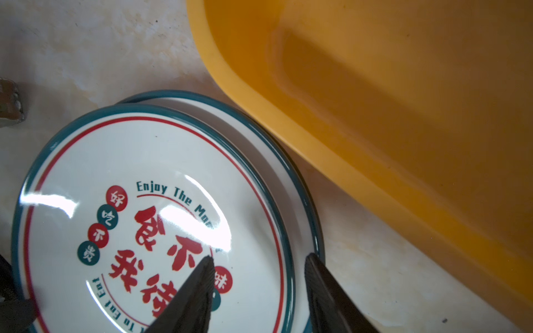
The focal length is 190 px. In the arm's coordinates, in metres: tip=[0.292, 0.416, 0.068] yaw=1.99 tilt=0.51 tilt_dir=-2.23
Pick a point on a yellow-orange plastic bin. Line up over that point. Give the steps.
Yellow-orange plastic bin: pixel (391, 87)
Going straight down, the gripper lands at: (264, 249)
Gap right in the image: about 0.075 m
Gap up in the image: about 0.090 m
Image right, in the arm's axes = (cos(yaw), sin(yaw)) = (cos(1.99), sin(1.99)) = (-0.407, 0.913)
Image up, in the arm's axes = (-sin(yaw), cos(yaw)) = (-0.913, -0.407)
Move = gap right * image right + gap up * image up = 0.075 * (-0.407, 0.913) + 0.090 * (-0.913, -0.407) = (-0.113, 0.032) m
Target = tip + move = (0.292, 0.416) + (-0.113, 0.032) = (0.179, 0.448) m
Distance to move = sqrt((-0.113)^2 + 0.032^2) = 0.117 m
Lined up before the move (within 0.02 m)? 0.117 >= 0.02, so no
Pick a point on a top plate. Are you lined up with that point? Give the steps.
Top plate: pixel (143, 196)
Going straight down, the gripper lands at: (264, 249)
Gap right in the image: about -0.089 m
Gap up in the image: about 0.024 m
Image right, in the arm's axes = (cos(yaw), sin(yaw)) = (cos(1.99), sin(1.99)) = (-0.407, 0.913)
Image up, in the arm's axes = (-sin(yaw), cos(yaw)) = (-0.913, -0.407)
Move = gap right * image right + gap up * image up = -0.089 * (-0.407, 0.913) + 0.024 * (-0.913, -0.407) = (0.014, -0.091) m
Target = tip + move = (0.292, 0.416) + (0.014, -0.091) = (0.306, 0.325) m
Distance to move = sqrt(0.014^2 + (-0.091)^2) = 0.092 m
Lined up (within 0.02 m)? 0.092 >= 0.02, so no
